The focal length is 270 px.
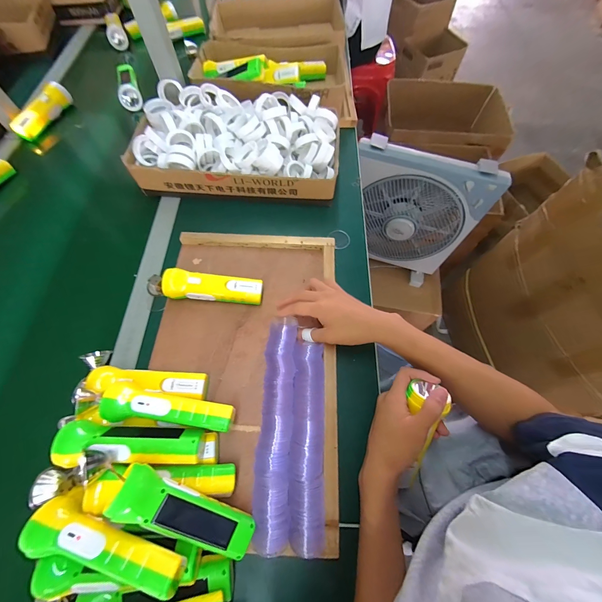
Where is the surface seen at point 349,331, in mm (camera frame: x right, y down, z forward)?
(69, 45, 400)

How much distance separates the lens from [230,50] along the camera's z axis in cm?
72.4

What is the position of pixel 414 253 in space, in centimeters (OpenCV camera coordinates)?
(36.5, -15.3, 90.4)

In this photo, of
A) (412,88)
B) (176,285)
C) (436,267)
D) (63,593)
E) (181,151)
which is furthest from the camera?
(412,88)

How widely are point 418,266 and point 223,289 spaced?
74.6 cm

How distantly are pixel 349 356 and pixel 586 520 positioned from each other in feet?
1.00

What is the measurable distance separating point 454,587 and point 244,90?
2.708ft

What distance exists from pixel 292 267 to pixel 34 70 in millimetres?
1074

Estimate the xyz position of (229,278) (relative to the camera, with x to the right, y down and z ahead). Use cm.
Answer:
(-12.4, -3.8, 46.4)

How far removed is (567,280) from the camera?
25.88 inches

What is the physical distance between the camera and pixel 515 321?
2.629 feet

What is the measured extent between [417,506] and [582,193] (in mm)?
756

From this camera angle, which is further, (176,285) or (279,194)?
(279,194)

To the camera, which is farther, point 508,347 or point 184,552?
point 508,347

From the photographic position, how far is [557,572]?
0.596 feet

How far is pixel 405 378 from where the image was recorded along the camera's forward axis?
371 millimetres

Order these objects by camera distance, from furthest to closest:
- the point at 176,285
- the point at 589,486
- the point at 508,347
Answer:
the point at 508,347, the point at 176,285, the point at 589,486

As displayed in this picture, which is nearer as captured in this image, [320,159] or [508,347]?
[320,159]

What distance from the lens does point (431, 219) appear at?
2.561 ft

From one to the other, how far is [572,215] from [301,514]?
33.07 inches

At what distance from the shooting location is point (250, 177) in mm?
524

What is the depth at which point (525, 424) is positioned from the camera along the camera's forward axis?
1.083 ft

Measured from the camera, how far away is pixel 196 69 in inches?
26.57
